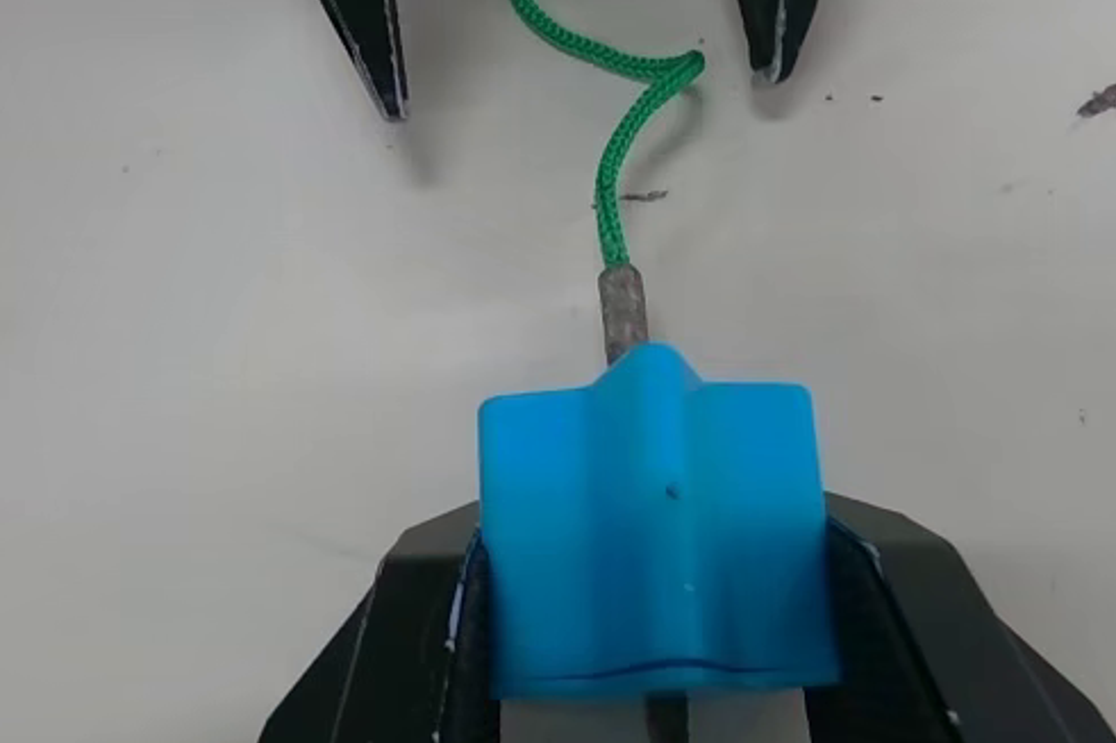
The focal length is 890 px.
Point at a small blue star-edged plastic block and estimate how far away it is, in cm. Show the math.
Location: (651, 496)
Edges: (641, 346), (667, 691)
Size in the image = √((667 - 641)² + (691 - 346)²) = 346 px
Actual size ≈ 3.0 cm
Depth = focal length × actual size / size in the image = 890 × 3.0 / 346 = 7.7 cm
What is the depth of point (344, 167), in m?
0.121
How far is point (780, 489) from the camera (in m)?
0.081
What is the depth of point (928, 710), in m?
0.062
